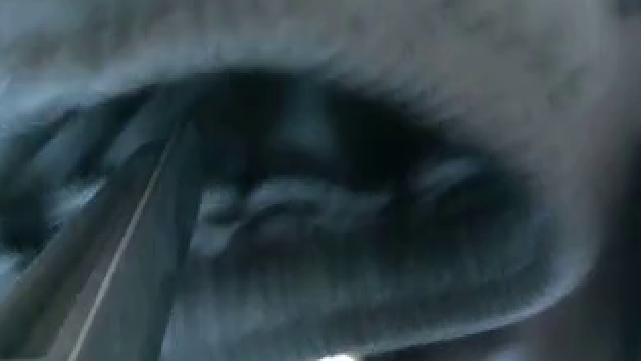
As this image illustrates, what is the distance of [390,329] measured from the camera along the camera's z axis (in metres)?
0.15

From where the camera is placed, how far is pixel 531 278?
0.13m

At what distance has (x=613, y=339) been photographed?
0.16 m

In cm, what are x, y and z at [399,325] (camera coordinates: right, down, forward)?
(1.8, 3.2, 14.7)

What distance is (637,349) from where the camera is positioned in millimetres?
151

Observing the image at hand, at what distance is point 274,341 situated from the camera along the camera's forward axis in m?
0.16

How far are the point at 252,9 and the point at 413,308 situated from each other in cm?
8.1

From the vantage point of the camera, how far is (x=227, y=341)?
159mm

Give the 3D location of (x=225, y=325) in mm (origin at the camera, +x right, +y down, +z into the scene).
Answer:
(-22, 34, 159)

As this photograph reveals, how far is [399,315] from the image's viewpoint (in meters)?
0.15

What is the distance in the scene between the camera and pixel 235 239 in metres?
0.16

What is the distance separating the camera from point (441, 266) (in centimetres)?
14.4

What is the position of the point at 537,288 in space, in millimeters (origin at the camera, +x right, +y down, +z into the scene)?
(45, 22, 133)
